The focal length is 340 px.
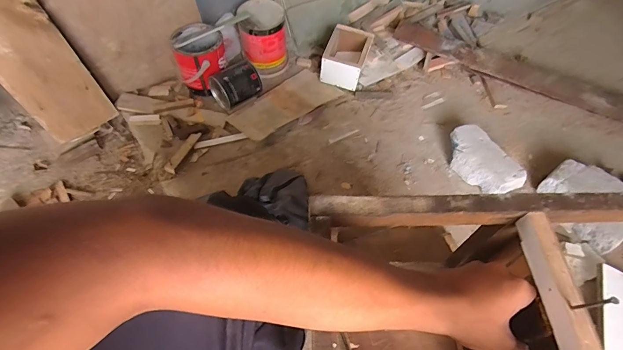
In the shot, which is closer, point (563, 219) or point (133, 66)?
point (563, 219)

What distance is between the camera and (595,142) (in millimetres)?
1020

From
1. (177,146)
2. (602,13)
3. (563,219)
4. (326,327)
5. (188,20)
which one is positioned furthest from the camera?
(602,13)

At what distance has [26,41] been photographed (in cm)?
76.3

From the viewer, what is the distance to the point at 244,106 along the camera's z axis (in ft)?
3.378

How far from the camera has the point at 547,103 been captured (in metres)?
1.094

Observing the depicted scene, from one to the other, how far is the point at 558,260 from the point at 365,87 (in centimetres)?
88.4

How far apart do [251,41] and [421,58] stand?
1.912 ft

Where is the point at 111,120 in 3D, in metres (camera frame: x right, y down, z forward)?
(-0.607, -0.166, 1.026)

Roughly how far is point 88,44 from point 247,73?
43.7 cm

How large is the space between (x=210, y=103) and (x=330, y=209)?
33.05 inches

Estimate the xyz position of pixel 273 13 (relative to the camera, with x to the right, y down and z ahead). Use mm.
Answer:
(-122, -518, 1084)

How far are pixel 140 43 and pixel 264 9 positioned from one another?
1.303ft

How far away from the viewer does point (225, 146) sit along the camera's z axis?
0.966 metres

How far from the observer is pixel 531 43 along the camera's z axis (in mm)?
1298

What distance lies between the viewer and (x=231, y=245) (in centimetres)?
20.4

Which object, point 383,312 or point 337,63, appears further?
point 337,63

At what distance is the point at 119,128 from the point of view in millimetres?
1009

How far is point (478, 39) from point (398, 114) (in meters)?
0.524

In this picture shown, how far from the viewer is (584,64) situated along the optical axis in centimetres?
125.5

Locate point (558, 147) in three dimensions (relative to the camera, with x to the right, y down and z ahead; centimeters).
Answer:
(73.3, -8.2, 100.4)

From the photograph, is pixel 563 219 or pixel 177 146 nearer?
pixel 563 219

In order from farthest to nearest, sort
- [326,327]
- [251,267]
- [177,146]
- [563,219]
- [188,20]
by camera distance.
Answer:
[188,20] > [177,146] > [563,219] > [326,327] > [251,267]
